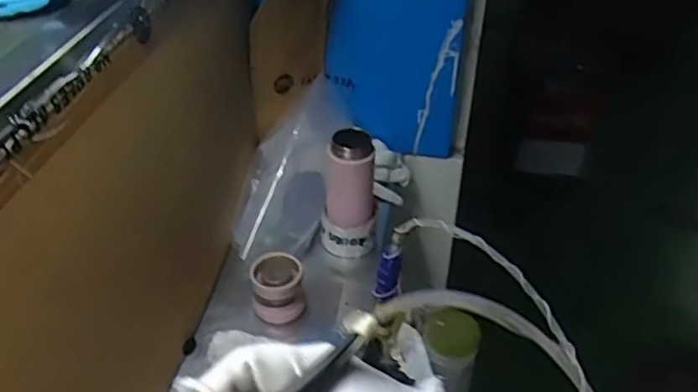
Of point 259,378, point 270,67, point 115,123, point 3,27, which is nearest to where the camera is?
point 259,378

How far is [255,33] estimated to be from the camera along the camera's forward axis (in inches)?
36.39

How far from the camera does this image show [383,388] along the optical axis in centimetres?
30.4

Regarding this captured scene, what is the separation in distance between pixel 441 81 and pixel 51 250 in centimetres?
63.1

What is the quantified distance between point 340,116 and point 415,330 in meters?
0.389

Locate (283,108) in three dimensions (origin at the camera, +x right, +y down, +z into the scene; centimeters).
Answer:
(-10.6, -14.1, 103.1)

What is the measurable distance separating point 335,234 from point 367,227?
0.155 feet

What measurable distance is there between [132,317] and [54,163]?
22.7 cm

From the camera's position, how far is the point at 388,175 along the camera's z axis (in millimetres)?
1102

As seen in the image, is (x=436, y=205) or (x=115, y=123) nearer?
(x=115, y=123)

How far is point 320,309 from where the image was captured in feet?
2.856

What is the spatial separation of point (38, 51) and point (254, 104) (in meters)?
0.495

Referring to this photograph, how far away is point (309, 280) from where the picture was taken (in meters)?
0.882

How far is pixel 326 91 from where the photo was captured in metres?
1.053

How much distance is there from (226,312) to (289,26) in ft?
1.385

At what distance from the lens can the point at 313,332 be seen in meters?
0.854

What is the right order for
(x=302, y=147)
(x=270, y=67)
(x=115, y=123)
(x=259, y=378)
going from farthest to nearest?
(x=302, y=147), (x=270, y=67), (x=115, y=123), (x=259, y=378)

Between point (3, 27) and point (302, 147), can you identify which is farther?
point (302, 147)

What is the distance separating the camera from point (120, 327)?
0.848m

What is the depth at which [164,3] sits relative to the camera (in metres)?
0.653

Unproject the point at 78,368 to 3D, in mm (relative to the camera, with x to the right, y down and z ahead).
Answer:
(-354, 227, 836)

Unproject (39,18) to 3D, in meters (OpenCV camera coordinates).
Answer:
(-0.271, -0.155, 0.559)

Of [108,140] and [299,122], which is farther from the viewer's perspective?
[299,122]
